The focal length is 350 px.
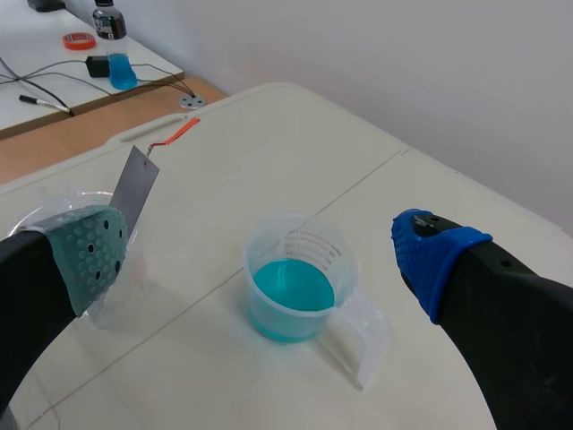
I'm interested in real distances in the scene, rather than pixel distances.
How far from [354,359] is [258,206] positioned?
0.673 feet

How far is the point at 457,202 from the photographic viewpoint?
0.474m

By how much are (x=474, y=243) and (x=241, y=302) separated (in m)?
0.278

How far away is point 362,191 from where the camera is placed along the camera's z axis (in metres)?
0.469

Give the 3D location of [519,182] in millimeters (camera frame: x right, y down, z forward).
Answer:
(385, -52, 586)

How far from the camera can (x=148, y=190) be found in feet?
0.886

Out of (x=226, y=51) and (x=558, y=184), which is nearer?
(x=558, y=184)

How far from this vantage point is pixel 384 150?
537 millimetres

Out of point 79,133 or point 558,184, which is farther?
point 79,133

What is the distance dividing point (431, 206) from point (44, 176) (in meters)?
0.486

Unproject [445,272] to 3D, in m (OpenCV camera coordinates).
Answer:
(0.040, 0.016, 0.092)

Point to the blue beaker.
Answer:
[295, 291]

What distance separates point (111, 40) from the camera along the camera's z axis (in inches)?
33.95

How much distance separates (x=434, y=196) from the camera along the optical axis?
47.8cm

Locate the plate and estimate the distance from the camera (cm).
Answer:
(133,189), 27.7 cm

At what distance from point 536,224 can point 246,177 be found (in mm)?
391

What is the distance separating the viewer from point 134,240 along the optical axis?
1.197 ft

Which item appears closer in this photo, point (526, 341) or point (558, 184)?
point (526, 341)

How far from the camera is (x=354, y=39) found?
0.666 metres

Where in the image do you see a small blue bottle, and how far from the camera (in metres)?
[118, 66], 0.921 metres
